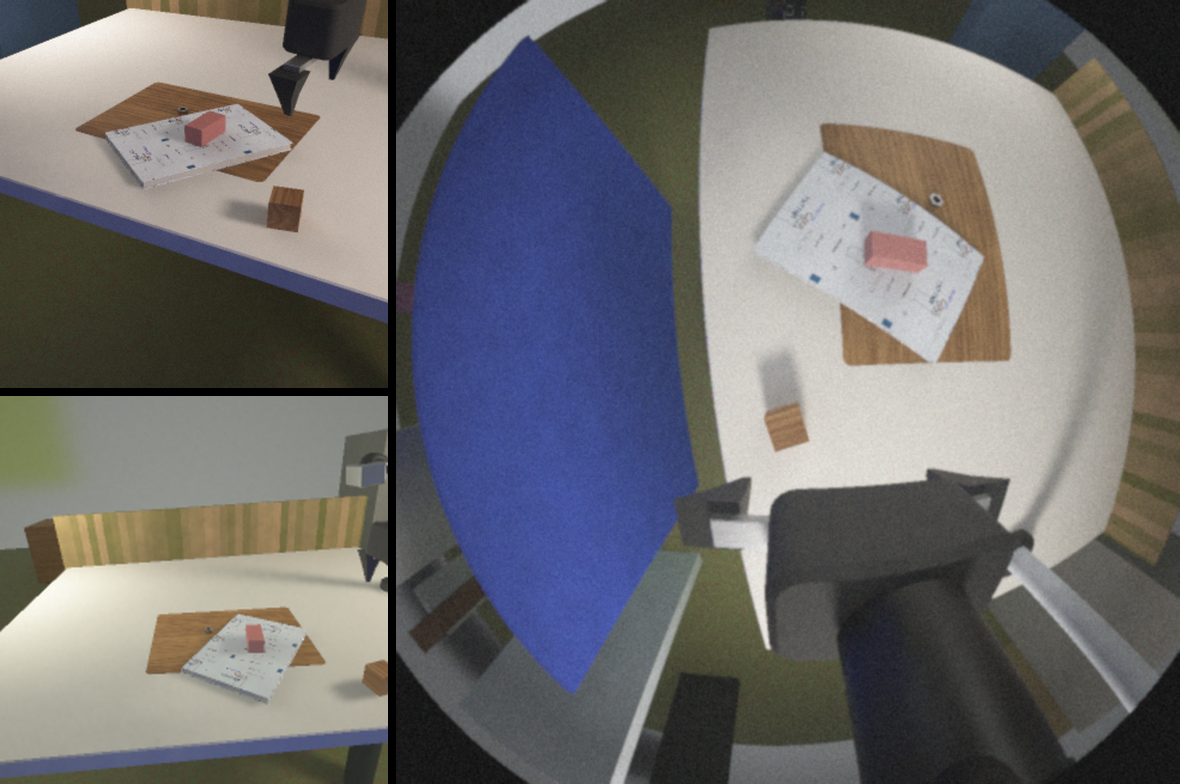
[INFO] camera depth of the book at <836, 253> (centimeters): 27.0
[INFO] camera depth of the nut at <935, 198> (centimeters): 26.7
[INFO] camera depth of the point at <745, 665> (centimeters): 127.7
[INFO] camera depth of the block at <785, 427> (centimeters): 26.9
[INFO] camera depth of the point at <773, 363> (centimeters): 29.6
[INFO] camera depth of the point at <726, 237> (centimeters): 27.8
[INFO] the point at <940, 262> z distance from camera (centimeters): 27.1
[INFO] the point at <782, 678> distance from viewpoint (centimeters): 130.3
